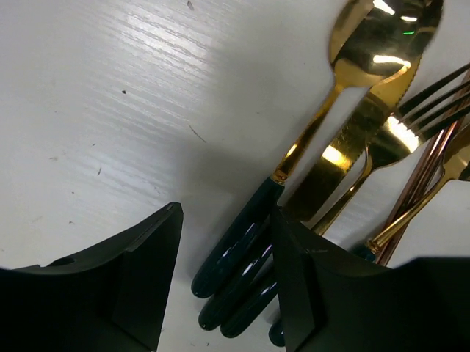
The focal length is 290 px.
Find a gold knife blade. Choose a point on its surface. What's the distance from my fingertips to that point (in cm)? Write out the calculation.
Where the fingertips would meet: pixel (223, 210), depth ≈ 14.9 cm
Gold knife blade: pixel (340, 155), depth ≈ 14.5 cm
Forward = object depth - fingertip depth = 14.5 - 14.9 = -0.4 cm
Right of the fingertips ≈ 5.9 cm
Down from the fingertips ≈ -2.8 cm
Total distance = √(forward² + right² + down²) = √((-0.4)² + 5.9² + (-2.8)²) = 6.5 cm
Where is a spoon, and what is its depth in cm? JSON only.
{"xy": [379, 36], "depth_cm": 12.5}
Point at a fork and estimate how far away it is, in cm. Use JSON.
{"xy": [415, 127], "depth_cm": 13.9}
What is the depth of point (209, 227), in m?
0.16
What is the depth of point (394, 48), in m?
0.13
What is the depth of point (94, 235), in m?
0.16
